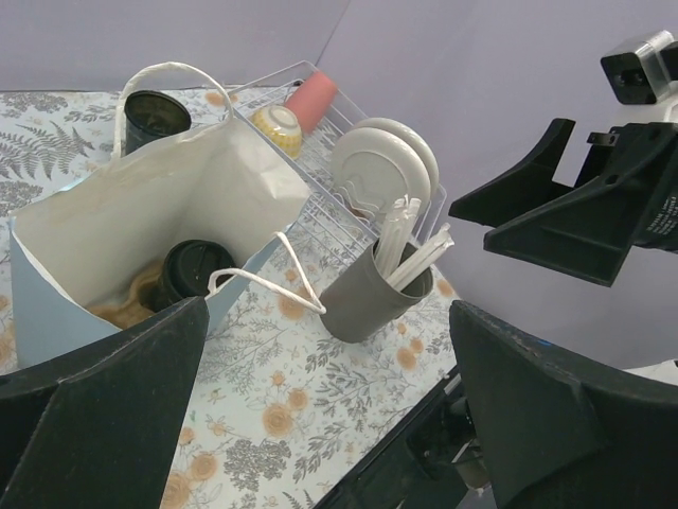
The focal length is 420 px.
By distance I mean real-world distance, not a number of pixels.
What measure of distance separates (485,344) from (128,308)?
452mm

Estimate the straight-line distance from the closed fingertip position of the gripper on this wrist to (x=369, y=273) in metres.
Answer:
0.42

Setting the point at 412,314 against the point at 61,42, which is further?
the point at 412,314

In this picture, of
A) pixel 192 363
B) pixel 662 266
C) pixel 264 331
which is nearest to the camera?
pixel 192 363

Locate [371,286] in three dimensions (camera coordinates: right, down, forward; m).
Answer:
(0.056, 0.039, 0.571)

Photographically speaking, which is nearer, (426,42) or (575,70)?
(575,70)

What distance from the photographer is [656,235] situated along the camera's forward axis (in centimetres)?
29.4

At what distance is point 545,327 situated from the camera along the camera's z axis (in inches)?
32.53

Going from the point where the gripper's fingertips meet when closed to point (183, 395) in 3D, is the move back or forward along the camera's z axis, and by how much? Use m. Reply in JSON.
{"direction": "back", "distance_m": 0.021}

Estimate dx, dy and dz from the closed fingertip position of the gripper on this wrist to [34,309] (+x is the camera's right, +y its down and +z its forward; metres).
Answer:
(-0.201, 0.017, 0.131)

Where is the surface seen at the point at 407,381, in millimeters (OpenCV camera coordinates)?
(126, 201, 680)

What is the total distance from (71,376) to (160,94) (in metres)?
0.62

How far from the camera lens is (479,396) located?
0.12m

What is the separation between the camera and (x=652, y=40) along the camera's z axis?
0.873ft

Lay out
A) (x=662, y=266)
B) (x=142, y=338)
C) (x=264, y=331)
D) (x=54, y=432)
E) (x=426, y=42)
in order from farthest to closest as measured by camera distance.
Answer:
(x=426, y=42), (x=662, y=266), (x=264, y=331), (x=142, y=338), (x=54, y=432)

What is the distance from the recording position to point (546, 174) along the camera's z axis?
0.34m

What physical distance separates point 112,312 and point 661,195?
499mm

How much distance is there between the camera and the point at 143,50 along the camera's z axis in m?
0.69

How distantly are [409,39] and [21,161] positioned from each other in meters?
0.71

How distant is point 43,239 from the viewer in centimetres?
28.8

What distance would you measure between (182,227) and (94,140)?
25.8cm

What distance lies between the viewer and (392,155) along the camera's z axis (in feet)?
2.27

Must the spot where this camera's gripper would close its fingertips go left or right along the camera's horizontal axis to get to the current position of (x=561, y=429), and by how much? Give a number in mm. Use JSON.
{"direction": "right", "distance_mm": 45}

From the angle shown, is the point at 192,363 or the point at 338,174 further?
the point at 338,174

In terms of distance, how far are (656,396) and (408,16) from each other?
919 millimetres

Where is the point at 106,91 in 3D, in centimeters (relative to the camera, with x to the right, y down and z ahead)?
(-38.0, -28.2, 69.7)

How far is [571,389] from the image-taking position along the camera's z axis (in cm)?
7.4
